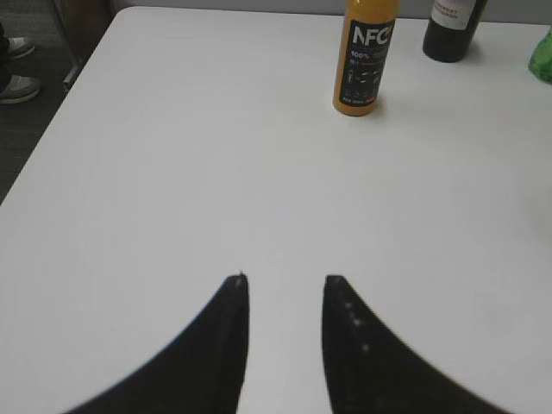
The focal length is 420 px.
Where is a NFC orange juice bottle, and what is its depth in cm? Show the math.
Location: (368, 23)
Endpoints: (340, 50), (385, 60)
Apparent size = √((385 − 340)² + (60 − 50)²) = 46 px
Actual size ≈ 5.0 cm
Depth = focal length × actual size ÷ apparent size = 420 × 5.0 ÷ 46 = 45.7 cm
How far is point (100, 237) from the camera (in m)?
0.413
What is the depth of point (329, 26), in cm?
65.6
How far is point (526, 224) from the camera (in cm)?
41.2
